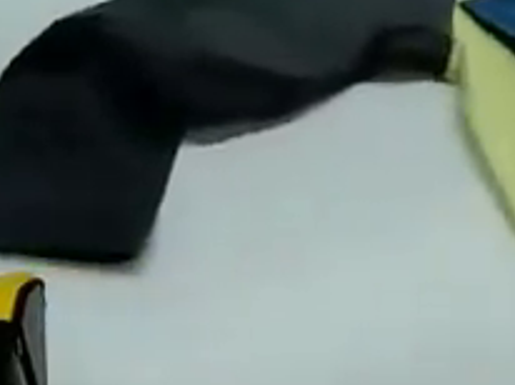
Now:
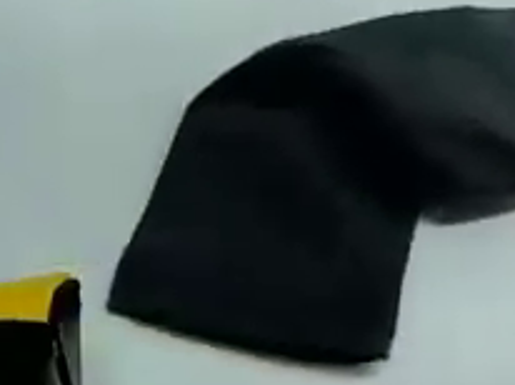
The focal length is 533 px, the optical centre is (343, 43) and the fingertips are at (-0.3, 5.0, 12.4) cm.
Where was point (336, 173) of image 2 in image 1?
[110, 117]
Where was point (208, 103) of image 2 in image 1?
[10, 78]
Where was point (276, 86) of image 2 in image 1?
[59, 54]
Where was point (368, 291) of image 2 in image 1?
[133, 204]
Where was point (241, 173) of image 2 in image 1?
[35, 129]
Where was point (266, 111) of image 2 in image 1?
[52, 76]
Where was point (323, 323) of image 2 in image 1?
[95, 234]
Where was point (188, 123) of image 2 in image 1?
out of view
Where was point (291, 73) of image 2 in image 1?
[69, 41]
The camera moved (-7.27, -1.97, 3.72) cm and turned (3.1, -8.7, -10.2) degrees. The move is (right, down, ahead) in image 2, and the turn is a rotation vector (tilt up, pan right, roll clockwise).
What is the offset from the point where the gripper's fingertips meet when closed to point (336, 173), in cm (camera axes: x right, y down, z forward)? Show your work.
Same point in image 1: (110, 117)
Lens distortion: too large to triangulate
Depth by eye: about 19.5 cm
Right of the camera: about -0.3 cm
Down from the camera: about 4.9 cm
Offset = (right, down, depth) - fingertips = (-0.3, 4.9, 19.5) - (-0.3, 5.0, 12.4) = (0.0, -0.1, 7.1) cm
Between the fingers? no
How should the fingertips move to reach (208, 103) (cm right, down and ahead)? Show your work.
Same point in image 1: (10, 78)
Lens distortion: too large to triangulate
Depth by eye: about 20.3 cm
Right of the camera: about -5.3 cm
Down from the camera: about 2.4 cm
Offset = (right, down, depth) - fingertips = (-5.3, 2.4, 20.3) - (-0.3, 5.0, 12.4) = (-5.0, -2.6, 7.9) cm
Between the fingers? no
